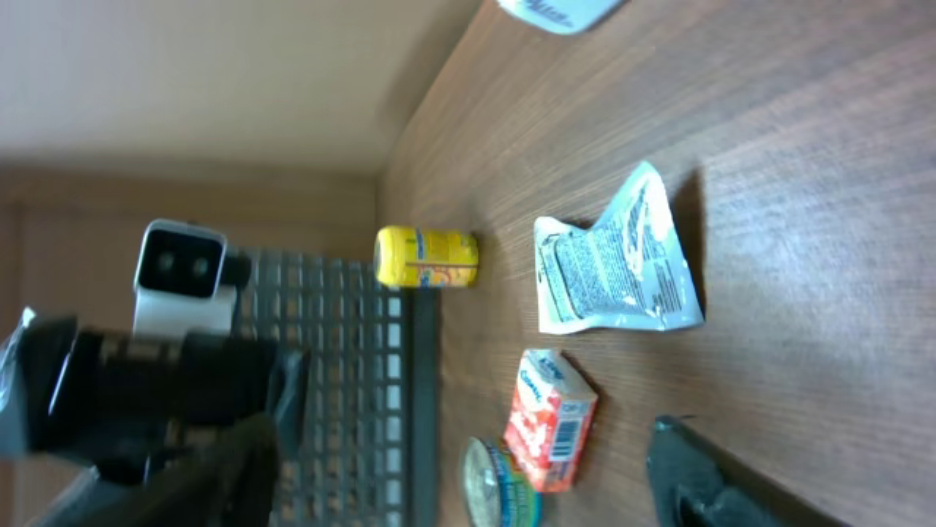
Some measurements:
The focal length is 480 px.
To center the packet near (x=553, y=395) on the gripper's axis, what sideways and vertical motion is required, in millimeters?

right by 50, then down by 111

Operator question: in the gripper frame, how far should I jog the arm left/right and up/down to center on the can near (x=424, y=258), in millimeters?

left by 37, then down by 106

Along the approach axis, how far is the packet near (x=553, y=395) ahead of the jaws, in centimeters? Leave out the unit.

14.3

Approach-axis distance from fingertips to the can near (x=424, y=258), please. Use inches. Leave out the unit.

12.7

